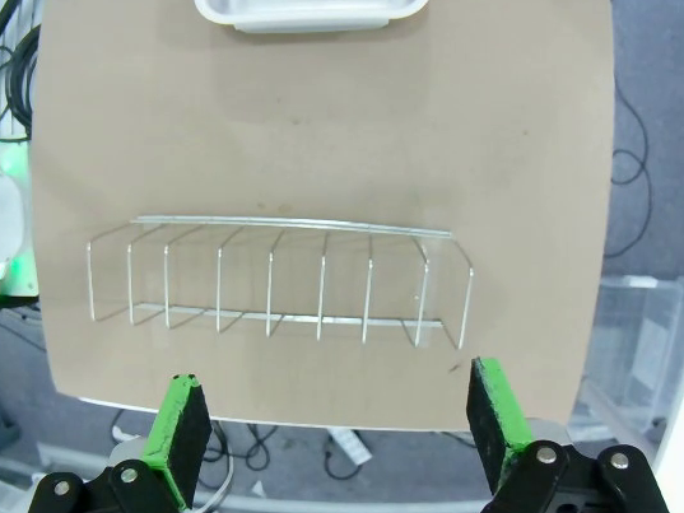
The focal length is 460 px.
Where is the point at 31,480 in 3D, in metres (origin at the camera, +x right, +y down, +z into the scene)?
(-1.497, 1.048, 1.667)

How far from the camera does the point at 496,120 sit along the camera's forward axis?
1.284 ft

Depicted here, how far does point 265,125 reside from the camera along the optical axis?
409 millimetres

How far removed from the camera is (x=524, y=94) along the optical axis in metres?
0.385

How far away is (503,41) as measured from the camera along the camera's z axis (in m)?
0.379

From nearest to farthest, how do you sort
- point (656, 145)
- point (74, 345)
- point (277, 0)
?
point (277, 0) → point (74, 345) → point (656, 145)

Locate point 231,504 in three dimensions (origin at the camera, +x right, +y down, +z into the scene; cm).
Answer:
(-42.8, 94.0, 155.1)

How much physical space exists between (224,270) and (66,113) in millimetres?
247

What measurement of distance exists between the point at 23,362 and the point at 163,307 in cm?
166.3

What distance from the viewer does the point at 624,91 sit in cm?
117.6

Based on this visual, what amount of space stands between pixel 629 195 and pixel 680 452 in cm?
99.0

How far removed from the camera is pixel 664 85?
115.9cm

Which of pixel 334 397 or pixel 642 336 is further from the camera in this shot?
pixel 642 336

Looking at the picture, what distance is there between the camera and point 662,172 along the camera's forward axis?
1.206 metres

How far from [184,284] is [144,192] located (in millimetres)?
99

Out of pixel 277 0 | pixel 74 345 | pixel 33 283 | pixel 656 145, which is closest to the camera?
pixel 277 0

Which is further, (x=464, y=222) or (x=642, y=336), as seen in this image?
(x=642, y=336)

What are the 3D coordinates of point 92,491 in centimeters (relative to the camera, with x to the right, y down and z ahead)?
(-5.8, 5.3, 8.6)

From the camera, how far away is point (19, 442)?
1.656 meters

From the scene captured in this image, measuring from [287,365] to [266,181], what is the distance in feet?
0.579

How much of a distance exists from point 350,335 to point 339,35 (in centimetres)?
28.0

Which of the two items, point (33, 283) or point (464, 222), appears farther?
point (33, 283)

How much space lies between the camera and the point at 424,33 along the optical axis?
1.264 feet
